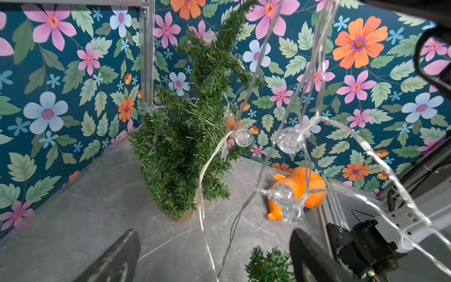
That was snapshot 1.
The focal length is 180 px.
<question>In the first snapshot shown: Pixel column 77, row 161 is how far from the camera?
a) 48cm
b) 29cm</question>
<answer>a</answer>
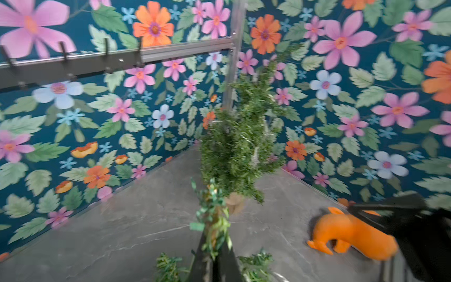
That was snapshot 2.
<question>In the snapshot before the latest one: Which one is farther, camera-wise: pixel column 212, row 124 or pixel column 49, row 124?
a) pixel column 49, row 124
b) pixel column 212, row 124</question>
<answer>a</answer>
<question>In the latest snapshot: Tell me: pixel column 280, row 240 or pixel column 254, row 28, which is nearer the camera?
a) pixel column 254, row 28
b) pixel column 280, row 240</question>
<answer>b</answer>
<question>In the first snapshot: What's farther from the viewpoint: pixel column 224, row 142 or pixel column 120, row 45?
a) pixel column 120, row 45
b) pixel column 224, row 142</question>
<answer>a</answer>
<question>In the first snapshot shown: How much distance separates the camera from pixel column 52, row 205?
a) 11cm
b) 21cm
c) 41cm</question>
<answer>c</answer>
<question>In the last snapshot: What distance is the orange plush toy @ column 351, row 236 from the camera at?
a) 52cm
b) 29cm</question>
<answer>a</answer>
